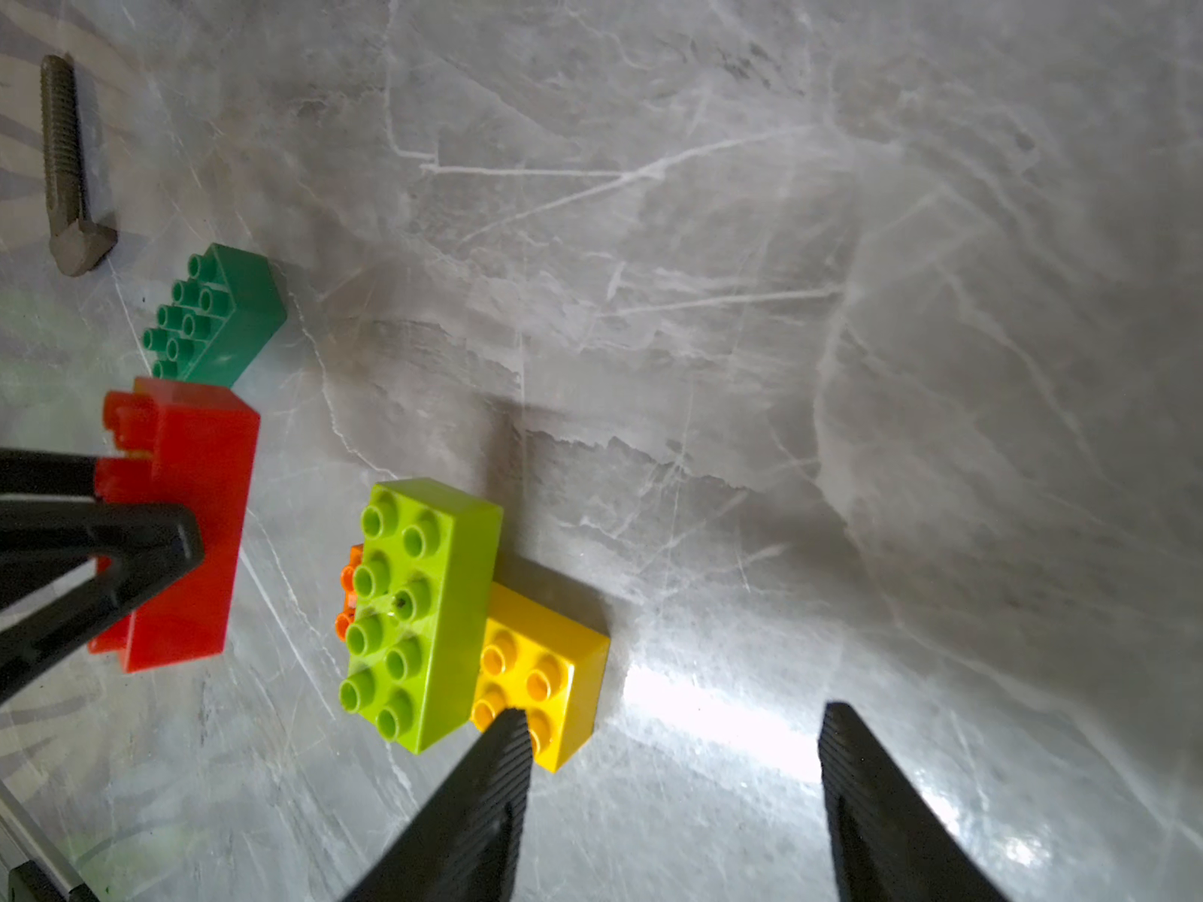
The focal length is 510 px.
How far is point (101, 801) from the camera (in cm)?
31.4
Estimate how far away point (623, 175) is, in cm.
14.9
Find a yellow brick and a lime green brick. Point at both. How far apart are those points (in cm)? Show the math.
Yellow brick: at (541, 662), depth: about 14.2 cm
Lime green brick: at (431, 531), depth: about 13.2 cm
Offset across the image: about 4.4 cm
Depth offset = 14.2 - 13.2 = 1.0 cm
Distance = sqrt(offset across the image^2 + depth offset^2) = sqrt(4.4^2 + 1.0^2) = 4.5 cm
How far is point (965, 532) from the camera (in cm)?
11.6
